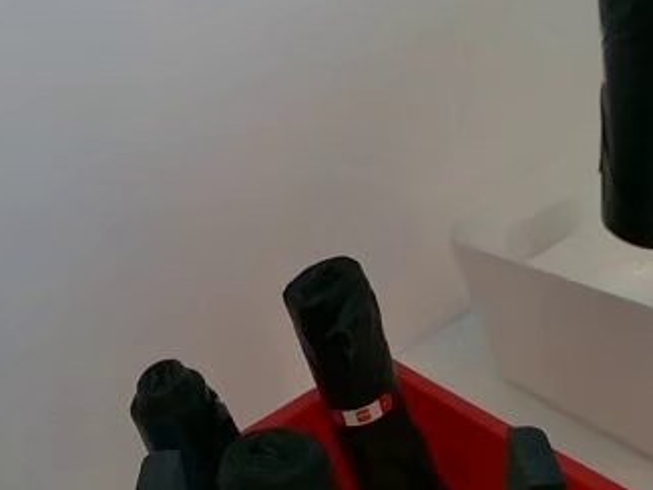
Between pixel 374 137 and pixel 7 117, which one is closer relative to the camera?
pixel 7 117

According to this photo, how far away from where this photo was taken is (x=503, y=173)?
653 millimetres

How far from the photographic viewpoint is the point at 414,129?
59.8 cm

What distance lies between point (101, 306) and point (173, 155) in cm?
10.7

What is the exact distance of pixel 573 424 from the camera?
0.502 metres

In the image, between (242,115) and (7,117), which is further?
(242,115)

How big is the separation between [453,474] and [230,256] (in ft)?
0.669

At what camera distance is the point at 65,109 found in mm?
468

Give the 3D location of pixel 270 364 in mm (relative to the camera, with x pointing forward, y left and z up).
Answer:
(581, 41, -86)

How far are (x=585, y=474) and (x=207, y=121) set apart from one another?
1.008 ft

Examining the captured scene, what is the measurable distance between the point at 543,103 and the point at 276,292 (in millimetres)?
279

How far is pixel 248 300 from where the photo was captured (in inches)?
22.02

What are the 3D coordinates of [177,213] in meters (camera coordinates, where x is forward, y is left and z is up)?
(0.518, 0.098, 0.021)

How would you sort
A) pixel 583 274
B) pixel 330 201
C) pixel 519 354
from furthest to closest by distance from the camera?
pixel 583 274
pixel 330 201
pixel 519 354

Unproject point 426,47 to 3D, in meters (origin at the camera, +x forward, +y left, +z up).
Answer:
(0.587, -0.075, 0.148)

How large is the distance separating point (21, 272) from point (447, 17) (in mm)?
353

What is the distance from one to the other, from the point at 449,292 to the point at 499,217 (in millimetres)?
103

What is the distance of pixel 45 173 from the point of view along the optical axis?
470 millimetres

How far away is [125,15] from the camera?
47.3cm

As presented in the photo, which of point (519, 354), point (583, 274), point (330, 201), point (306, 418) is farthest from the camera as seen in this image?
point (583, 274)

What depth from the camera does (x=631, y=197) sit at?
0.951ft

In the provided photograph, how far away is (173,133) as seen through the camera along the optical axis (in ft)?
1.655

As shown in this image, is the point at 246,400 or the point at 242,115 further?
the point at 246,400
